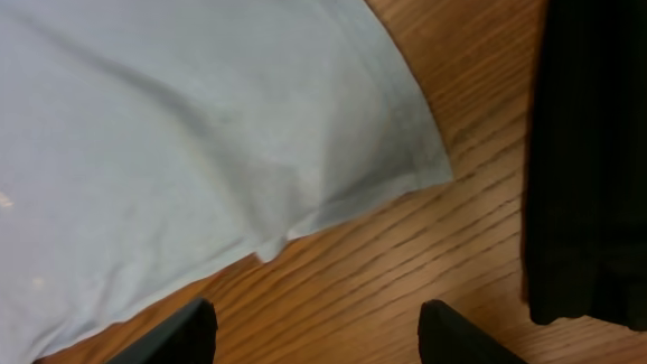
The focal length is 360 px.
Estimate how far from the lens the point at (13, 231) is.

239 mm from the camera.

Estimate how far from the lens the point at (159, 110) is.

189 mm from the camera.

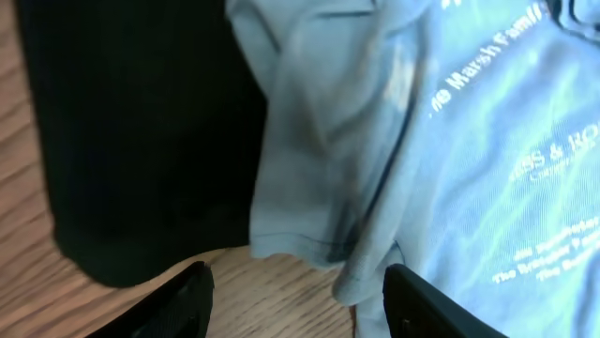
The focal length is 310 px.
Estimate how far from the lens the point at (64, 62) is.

117 mm from the camera.

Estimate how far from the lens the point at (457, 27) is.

123 mm from the camera.

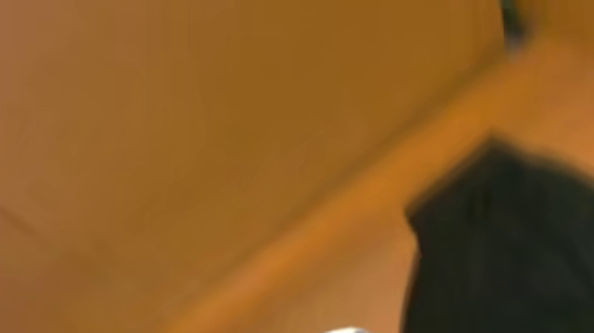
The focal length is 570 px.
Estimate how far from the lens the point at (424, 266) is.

675 mm from the camera.

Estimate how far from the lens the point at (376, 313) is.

670 mm from the camera.

